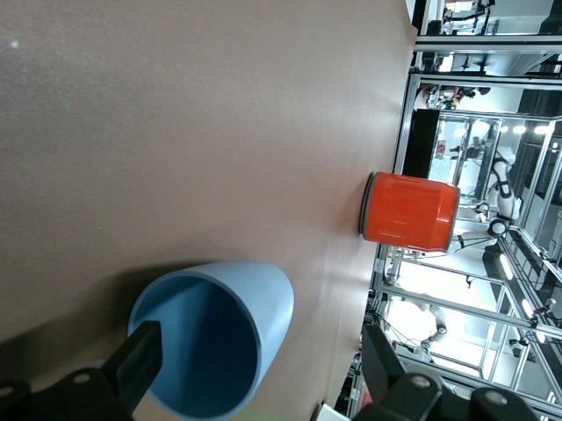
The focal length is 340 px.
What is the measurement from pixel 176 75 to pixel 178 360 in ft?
0.514

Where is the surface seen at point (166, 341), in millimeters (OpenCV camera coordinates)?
(-66, 71, 190)

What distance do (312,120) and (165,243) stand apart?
25.0 cm

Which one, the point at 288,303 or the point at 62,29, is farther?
the point at 288,303

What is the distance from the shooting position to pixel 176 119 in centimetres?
18.9

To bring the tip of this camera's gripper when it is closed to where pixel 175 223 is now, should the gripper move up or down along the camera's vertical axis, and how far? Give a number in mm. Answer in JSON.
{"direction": "up", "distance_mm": 57}

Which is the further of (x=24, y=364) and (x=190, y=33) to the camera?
(x=190, y=33)

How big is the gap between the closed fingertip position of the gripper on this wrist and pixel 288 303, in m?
0.061

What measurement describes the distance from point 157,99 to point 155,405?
18.6 centimetres

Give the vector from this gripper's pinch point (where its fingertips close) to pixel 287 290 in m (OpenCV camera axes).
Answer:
(0.013, -0.010, 0.067)

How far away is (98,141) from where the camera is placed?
14.7 centimetres

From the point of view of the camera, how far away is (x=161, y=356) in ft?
0.503

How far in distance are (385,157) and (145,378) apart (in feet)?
3.276

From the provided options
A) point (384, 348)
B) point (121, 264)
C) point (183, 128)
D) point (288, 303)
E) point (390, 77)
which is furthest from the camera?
point (390, 77)

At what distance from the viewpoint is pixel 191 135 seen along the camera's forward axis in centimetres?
20.3

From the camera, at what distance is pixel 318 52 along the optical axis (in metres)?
0.370

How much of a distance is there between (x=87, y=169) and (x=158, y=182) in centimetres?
4.3

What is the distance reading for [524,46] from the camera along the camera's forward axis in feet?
3.120

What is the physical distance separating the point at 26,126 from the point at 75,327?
3.52 inches

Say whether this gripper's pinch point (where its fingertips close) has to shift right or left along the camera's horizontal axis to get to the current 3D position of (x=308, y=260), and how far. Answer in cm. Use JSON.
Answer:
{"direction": "right", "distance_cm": 4.6}

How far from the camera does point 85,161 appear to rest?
143 mm

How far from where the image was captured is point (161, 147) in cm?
18.2

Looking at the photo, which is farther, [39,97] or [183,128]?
[183,128]

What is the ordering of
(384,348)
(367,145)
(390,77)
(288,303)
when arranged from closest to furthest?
(384,348)
(288,303)
(367,145)
(390,77)

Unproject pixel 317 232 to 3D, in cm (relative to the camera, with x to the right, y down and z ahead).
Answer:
(4.9, 2.7, 49.9)

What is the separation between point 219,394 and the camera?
0.174 meters

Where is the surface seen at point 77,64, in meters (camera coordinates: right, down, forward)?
(-0.081, -0.059, 0.133)
